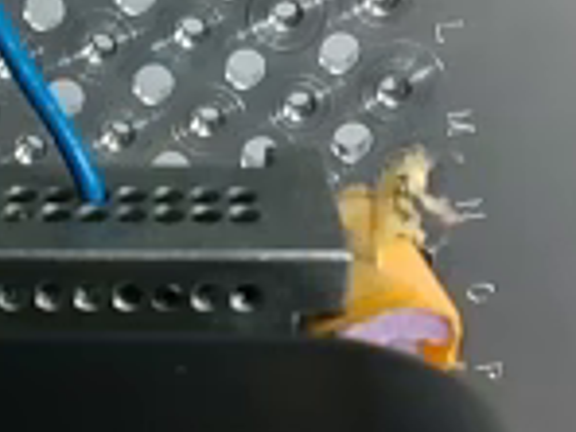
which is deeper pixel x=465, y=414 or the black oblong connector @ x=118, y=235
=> the black oblong connector @ x=118, y=235
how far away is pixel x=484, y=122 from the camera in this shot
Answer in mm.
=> about 257 mm
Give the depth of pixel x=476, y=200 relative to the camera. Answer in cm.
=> about 26 cm
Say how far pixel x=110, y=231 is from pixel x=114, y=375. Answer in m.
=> about 0.04 m
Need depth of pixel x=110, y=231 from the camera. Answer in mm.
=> about 120 mm
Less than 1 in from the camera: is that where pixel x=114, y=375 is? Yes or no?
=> no
